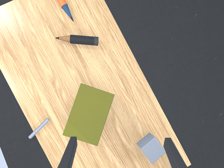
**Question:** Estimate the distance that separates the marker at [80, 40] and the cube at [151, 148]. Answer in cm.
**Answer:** 25.8 centimetres

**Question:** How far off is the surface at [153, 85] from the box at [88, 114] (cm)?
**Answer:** 16.0 centimetres

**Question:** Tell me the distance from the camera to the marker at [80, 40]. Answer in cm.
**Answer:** 33.6 centimetres

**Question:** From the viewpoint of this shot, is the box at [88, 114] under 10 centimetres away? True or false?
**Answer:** false

